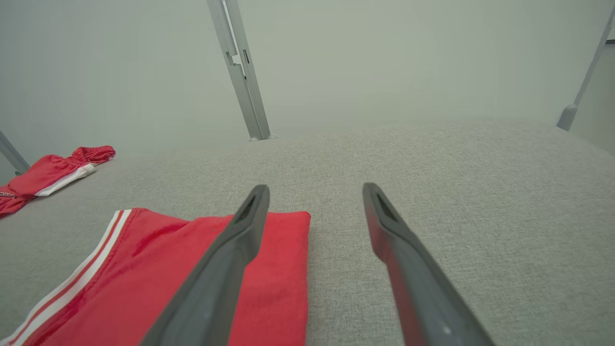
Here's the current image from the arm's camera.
Need depth of point (x=292, y=243) from the camera. No need to be exact.
8 inches.
Which is nearer to us in this shot, point (x=546, y=161) or point (x=436, y=292)?
Point (x=436, y=292).
is the camera less than 59 inches away from point (x=401, y=119)
True or false?
True.
For the log: distance between point (x=309, y=183) and point (x=546, y=161)? No need to be exact.
12 inches.
From this vantage point, how far off is point (x=309, y=183)? No need to be exact.
12 inches.
Point (x=176, y=239) vs point (x=242, y=18): is the first one farther from the camera? True or false?
False.
dist point (x=436, y=292) to point (x=176, y=239)? No need to be exact.
9 inches.
Calculate the distance from point (x=401, y=119) to point (x=292, y=243). No need to be exact.
26 inches.
